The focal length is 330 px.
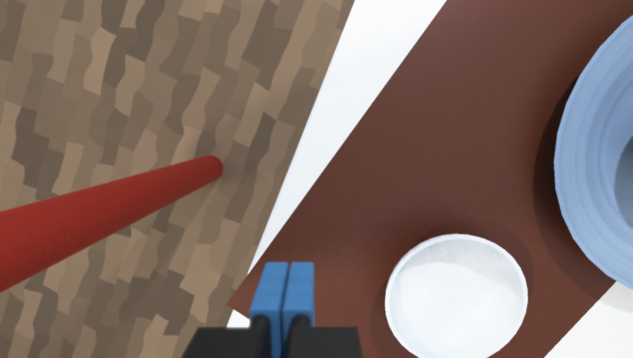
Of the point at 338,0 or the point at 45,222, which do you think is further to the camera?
the point at 338,0

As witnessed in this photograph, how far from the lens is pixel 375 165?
0.27 metres

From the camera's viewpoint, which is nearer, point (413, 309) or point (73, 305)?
point (413, 309)

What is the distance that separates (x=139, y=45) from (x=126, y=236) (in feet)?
2.15

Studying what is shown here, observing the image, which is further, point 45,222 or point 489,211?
point 45,222

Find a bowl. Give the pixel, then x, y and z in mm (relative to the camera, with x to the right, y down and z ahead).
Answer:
(455, 297), at (120, 103, 288)

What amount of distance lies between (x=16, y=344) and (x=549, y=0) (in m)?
1.84

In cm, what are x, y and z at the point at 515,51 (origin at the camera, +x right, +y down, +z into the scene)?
(15.4, -9.8, 25.7)

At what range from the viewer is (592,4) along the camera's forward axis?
250 millimetres

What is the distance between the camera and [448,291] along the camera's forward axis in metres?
0.29

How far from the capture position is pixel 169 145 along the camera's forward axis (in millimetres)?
1127

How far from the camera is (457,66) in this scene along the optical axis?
10.23 inches

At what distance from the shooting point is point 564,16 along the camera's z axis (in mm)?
252

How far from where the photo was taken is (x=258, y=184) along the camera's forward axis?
44.98 inches

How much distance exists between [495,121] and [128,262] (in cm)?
129.5

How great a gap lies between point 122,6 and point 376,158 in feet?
3.80

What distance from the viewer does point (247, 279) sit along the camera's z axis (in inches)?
11.58

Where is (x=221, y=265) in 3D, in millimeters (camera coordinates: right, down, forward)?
(-342, 313, 1196)
